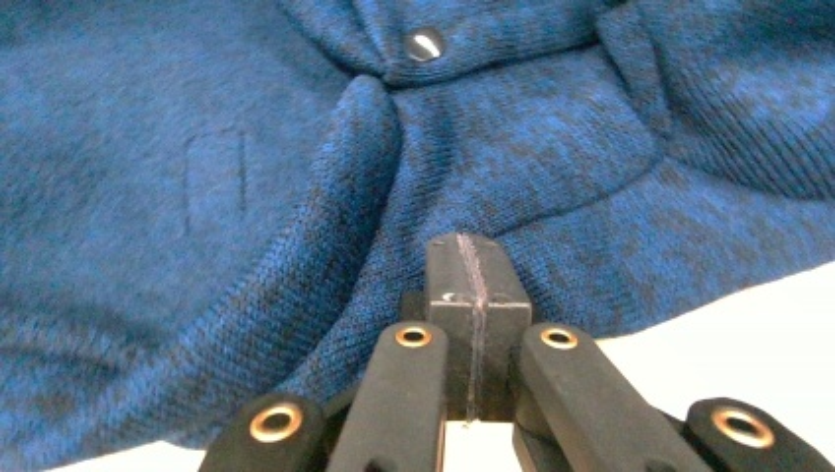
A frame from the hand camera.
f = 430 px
Q: Which vertical line of a 3x3 composition grid lies closer to the blue fabric at pixel 245,158: right or left?
A: Left
Q: To push the blue fabric at pixel 245,158 aside, should the gripper travel along the left or right part of the frame?
A: Left
